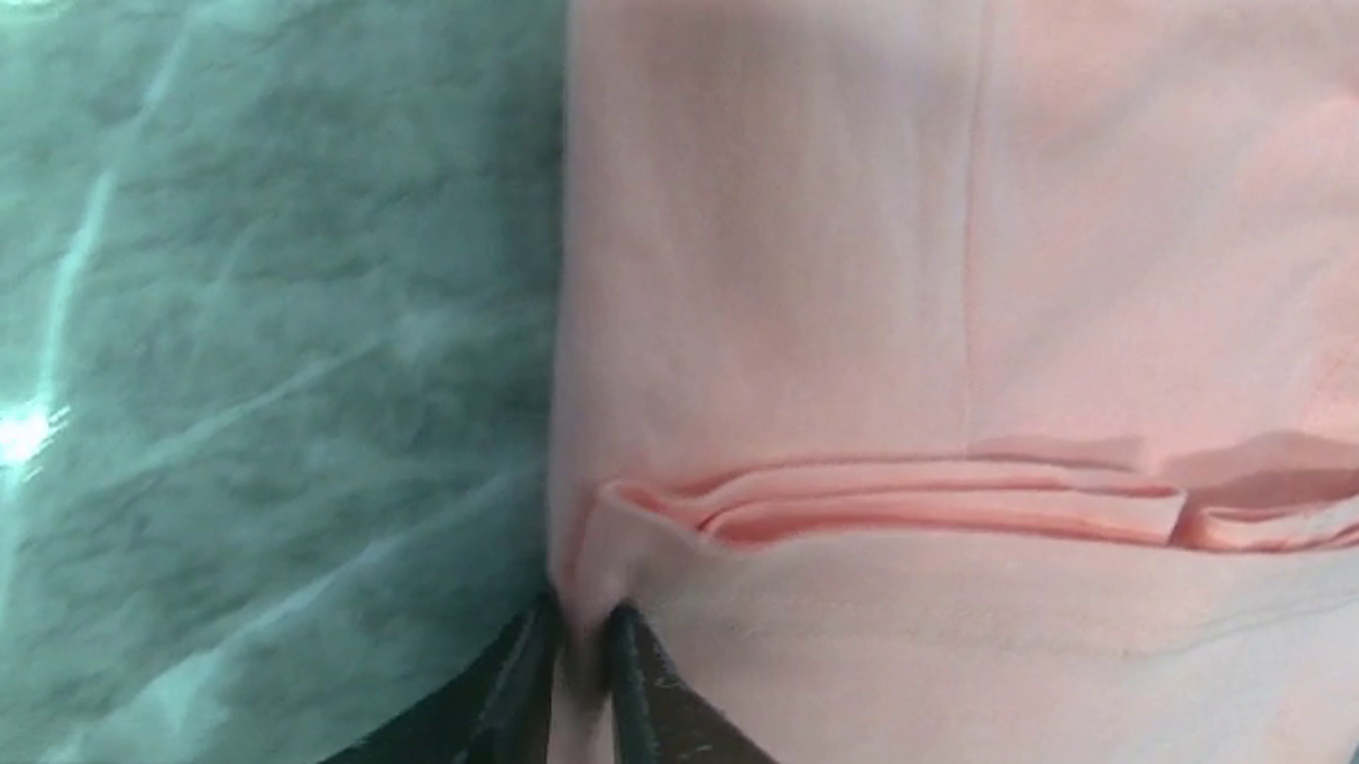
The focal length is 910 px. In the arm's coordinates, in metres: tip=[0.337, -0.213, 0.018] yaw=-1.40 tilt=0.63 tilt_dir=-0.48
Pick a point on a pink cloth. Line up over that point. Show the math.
Pink cloth: at (956, 414)
Where the gripper would land: (577, 619)
Gap right in the picture ≈ 0.069 m
Gap up in the picture ≈ 0.031 m
Picture right, in the arm's axes = (cos(yaw), sin(yaw)) = (cos(-1.40), sin(-1.40)) = (0.170, -0.985)
Picture up, in the arm's axes = (-sin(yaw), cos(yaw)) = (0.985, 0.170)
Move = gap right · picture right + gap up · picture up = 0.069 · (0.170, -0.985) + 0.031 · (0.985, 0.170) = (0.042, -0.063) m
Goal = tip + move = (0.337, -0.213) + (0.042, -0.063) = (0.379, -0.276) m
Length of the move = √(0.042² + (-0.063)²) = 0.076 m
Lined up already (within 0.02 m)? 0.076 ≥ 0.02, so no
